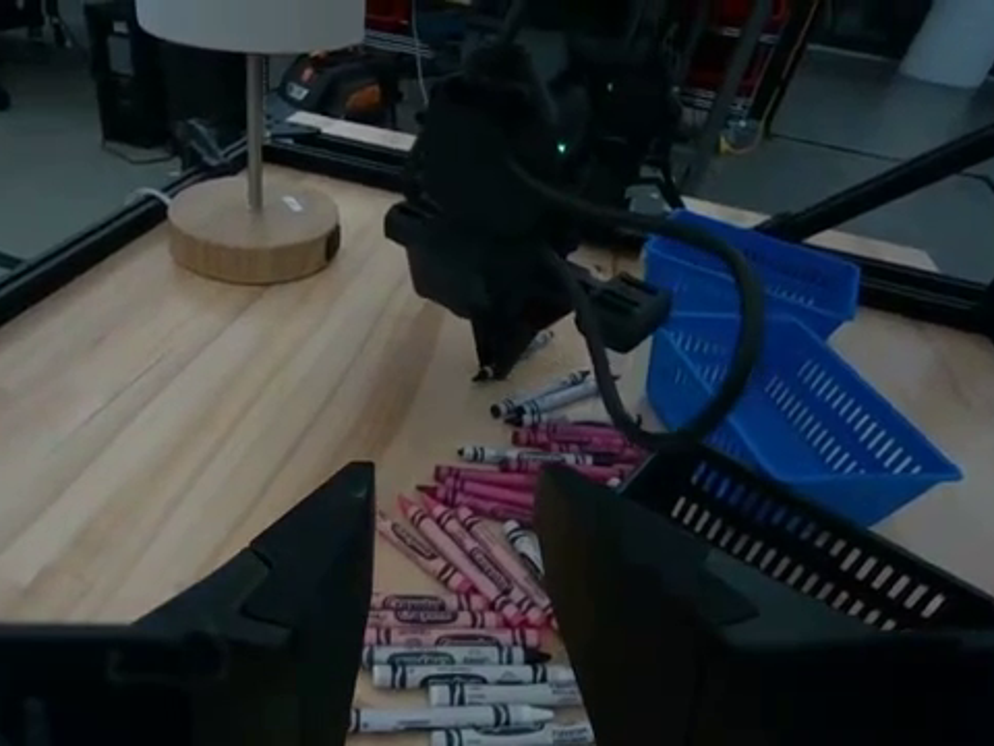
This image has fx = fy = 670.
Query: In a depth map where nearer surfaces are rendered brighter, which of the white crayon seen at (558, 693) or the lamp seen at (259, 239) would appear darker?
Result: The lamp
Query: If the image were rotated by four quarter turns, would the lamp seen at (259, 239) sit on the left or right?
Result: Left
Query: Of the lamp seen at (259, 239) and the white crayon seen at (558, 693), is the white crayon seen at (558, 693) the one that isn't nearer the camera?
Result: No
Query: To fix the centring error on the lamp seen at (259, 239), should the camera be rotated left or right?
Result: Left
